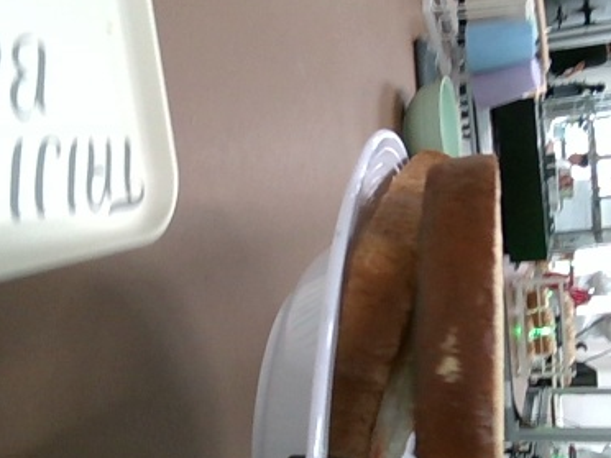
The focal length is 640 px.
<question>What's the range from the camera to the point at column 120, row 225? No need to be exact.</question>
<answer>The camera is 29 cm from the point at column 120, row 225.</answer>
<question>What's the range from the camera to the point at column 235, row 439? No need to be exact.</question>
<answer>The camera is 37 cm from the point at column 235, row 439.</answer>
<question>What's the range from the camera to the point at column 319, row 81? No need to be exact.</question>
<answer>The camera is 55 cm from the point at column 319, row 81.</answer>
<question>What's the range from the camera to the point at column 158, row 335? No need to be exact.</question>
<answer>The camera is 31 cm from the point at column 158, row 335.</answer>
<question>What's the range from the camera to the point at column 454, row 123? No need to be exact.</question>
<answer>The camera is 84 cm from the point at column 454, row 123.</answer>
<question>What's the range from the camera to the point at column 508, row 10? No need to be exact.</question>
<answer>The camera is 102 cm from the point at column 508, row 10.</answer>
